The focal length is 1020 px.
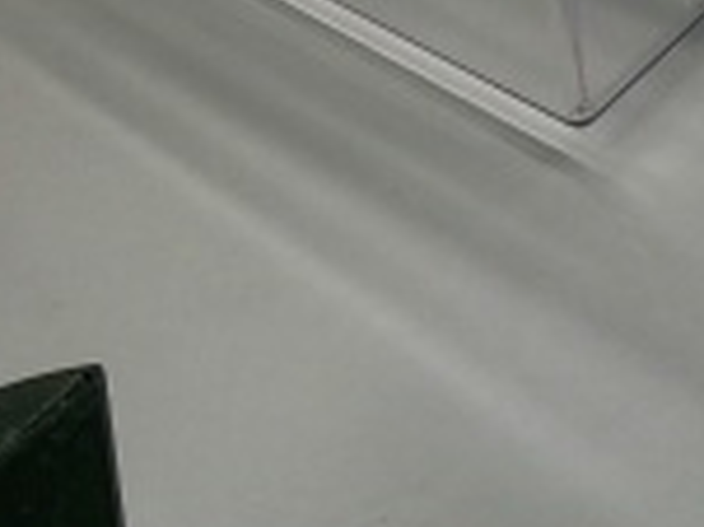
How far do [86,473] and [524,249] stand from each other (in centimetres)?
8.2

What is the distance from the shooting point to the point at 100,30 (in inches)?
8.41

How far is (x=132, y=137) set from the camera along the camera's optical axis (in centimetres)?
19.1

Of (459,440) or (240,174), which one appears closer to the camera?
(459,440)

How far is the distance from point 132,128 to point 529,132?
0.239 ft

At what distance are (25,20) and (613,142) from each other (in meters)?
0.13

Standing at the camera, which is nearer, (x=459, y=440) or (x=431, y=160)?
(x=459, y=440)

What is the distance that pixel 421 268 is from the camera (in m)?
0.15

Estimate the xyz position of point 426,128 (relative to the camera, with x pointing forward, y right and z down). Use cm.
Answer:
(17.1, 1.3, -2.2)

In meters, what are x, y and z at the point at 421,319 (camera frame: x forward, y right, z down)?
(0.148, 0.011, 0.008)

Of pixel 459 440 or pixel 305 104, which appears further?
pixel 305 104

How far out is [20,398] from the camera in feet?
0.28

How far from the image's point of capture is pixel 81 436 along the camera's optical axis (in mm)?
85

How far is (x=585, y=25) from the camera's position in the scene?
0.17 metres

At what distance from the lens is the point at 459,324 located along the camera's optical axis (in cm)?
14.5

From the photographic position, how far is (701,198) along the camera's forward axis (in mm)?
146

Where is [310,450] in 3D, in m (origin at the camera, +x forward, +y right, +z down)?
(0.140, -0.005, 0.026)

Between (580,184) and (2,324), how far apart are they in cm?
9.4

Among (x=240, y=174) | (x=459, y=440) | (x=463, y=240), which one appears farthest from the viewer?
(x=240, y=174)

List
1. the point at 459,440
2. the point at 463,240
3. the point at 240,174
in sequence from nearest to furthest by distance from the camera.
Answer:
the point at 459,440 → the point at 463,240 → the point at 240,174

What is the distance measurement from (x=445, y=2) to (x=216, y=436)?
0.09 meters

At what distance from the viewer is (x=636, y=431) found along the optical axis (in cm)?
12.7
